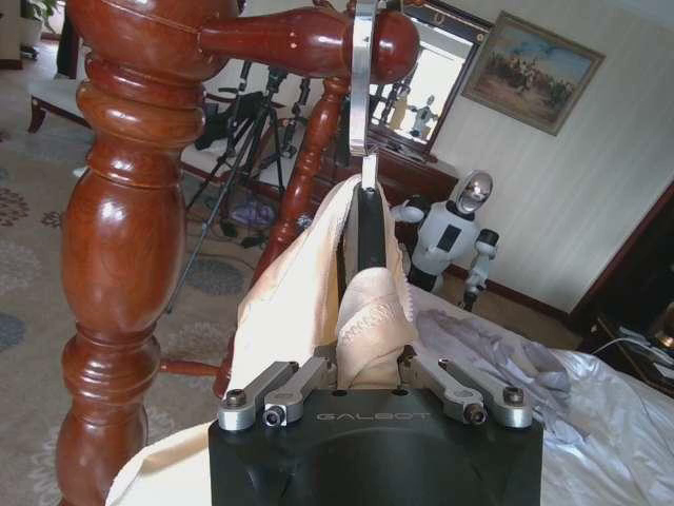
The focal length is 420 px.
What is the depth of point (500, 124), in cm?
324.1
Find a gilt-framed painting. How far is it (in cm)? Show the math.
Location: (532, 74)
Endpoints: (481, 52), (579, 95)
Span in pixels = sqrt((579 - 481)**2 + (95 - 52)**2) = 107 px
Actual span ~ 80.1 cm
Depth = focal length * actual span / span in pixels = 420 * 80.1 / 107 = 314.4 cm
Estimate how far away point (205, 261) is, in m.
2.502
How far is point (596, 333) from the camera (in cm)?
245.1
